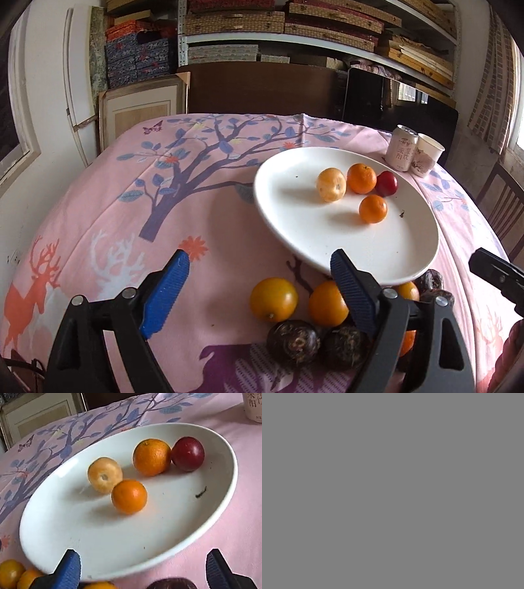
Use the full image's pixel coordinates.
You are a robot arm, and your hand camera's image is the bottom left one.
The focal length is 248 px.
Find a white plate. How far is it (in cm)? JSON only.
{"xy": [63, 523], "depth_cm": 29.1}
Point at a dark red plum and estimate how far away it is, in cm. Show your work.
Position in the image: (187, 454)
Endpoints: (175, 443), (201, 465)
Span in the image = sqrt((201 - 175)^2 + (465 - 443)^2) = 34 px
True span: about 3.7 cm
Distance = focal length * true span / span in the image = 248 * 3.7 / 34 = 27.0 cm
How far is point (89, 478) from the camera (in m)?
0.294
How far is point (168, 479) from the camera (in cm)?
28.7
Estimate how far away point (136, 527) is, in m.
0.247
